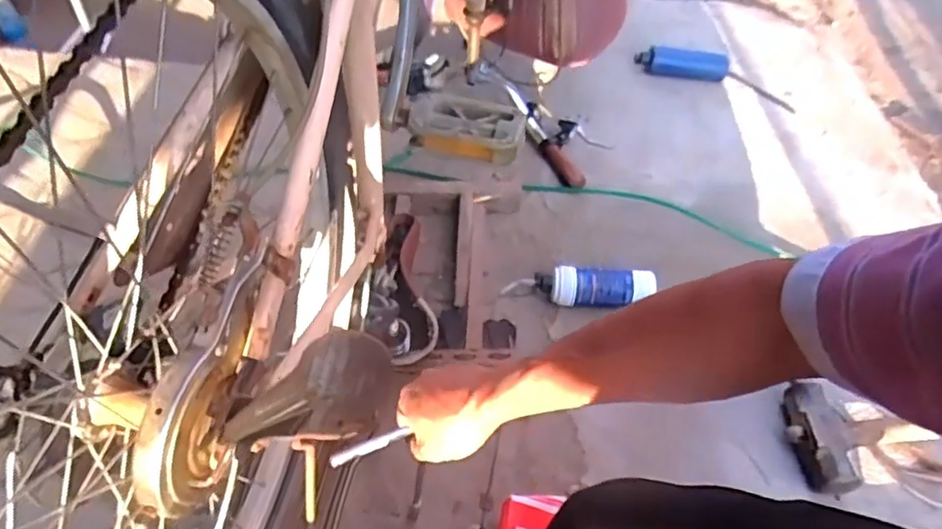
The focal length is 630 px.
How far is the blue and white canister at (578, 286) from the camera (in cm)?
99.1
